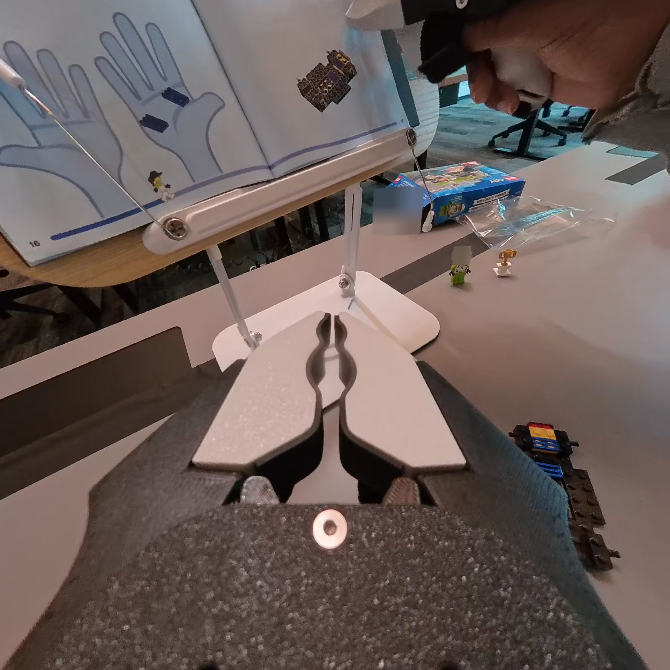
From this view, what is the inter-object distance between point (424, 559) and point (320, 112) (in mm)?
221

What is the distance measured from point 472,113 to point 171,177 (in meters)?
5.67

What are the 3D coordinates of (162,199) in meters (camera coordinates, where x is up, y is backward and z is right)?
(0.070, -0.146, -0.089)

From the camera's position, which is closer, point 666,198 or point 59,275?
point 59,275

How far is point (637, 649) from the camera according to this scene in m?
0.14

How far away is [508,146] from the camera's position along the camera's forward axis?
2.94 meters

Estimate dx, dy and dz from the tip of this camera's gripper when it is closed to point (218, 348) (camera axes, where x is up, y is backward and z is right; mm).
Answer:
(-25, -177, -131)

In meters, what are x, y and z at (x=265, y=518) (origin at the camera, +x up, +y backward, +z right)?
(-0.033, -0.050, -0.012)

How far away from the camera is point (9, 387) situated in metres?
0.32

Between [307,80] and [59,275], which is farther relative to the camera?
[307,80]

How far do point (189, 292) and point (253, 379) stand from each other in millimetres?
1854

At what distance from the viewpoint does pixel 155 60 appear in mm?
137

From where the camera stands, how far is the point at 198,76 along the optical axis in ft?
0.48

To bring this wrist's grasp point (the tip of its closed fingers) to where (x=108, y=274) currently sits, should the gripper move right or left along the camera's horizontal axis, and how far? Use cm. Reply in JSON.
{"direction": "left", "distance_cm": 11.9}

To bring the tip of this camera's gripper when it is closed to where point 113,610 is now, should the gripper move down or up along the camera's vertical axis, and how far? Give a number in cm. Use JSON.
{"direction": "down", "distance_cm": 4.8}

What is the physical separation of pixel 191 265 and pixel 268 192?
82.67 inches

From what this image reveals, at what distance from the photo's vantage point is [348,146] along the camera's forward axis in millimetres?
188

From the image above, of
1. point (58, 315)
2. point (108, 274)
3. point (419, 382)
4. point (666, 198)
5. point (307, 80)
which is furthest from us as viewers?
point (58, 315)

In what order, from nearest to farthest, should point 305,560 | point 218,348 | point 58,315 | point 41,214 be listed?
point 305,560, point 41,214, point 218,348, point 58,315

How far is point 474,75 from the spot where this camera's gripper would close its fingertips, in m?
0.22

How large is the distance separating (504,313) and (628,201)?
386 millimetres

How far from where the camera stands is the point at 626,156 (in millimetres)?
615

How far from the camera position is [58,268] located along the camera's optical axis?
0.14 metres

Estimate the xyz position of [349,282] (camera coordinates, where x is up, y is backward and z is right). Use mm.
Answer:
(64, -345, 18)

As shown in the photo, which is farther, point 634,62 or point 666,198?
point 666,198

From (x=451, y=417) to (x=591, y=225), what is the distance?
526mm

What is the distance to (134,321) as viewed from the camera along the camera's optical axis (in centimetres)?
38.2
